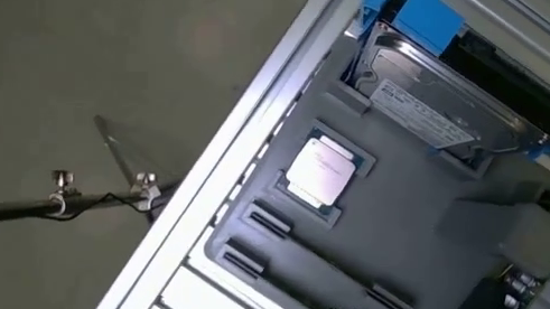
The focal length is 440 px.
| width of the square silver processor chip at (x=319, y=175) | 4.2 centimeters |
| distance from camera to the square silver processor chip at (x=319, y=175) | 32.8 centimeters |
